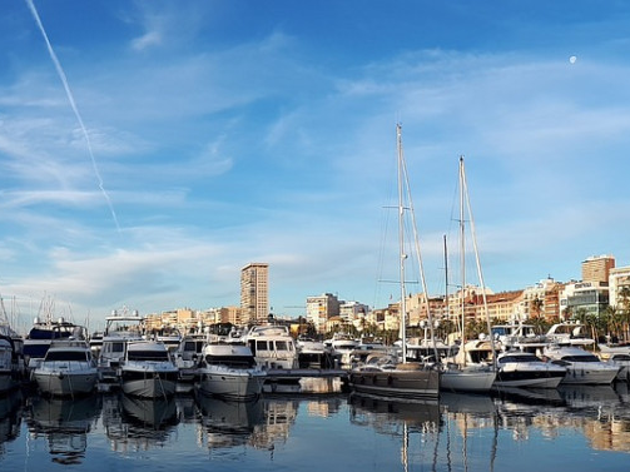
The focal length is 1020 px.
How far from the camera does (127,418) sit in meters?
39.6

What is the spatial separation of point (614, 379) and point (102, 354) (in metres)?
28.9

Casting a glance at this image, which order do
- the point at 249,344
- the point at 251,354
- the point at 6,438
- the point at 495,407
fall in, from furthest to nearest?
the point at 249,344 > the point at 251,354 > the point at 495,407 > the point at 6,438

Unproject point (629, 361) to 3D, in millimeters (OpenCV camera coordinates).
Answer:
(18555, 7430, 58910)

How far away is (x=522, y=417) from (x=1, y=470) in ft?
62.7

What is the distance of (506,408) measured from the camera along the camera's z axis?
42.0 m

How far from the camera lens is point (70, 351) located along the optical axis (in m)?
50.0

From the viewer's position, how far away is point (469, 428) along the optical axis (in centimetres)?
3497

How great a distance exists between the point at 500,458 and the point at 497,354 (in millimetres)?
30990

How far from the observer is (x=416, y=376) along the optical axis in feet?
151

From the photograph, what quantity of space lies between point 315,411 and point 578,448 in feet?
53.8

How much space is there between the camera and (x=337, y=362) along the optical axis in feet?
225

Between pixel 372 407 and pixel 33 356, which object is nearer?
pixel 372 407

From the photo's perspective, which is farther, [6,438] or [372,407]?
[372,407]

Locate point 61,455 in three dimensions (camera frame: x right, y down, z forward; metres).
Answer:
(-7.18, 6.29, 30.24)

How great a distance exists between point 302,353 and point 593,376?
17062 mm

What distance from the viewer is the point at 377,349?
74748mm

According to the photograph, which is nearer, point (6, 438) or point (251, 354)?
point (6, 438)

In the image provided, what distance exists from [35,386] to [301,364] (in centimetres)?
1561

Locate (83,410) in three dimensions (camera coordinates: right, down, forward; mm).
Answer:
(-9556, 7255, 43839)

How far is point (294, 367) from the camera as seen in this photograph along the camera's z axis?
59303mm

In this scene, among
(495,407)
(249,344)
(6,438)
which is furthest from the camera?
(249,344)

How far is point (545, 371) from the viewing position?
50794 mm
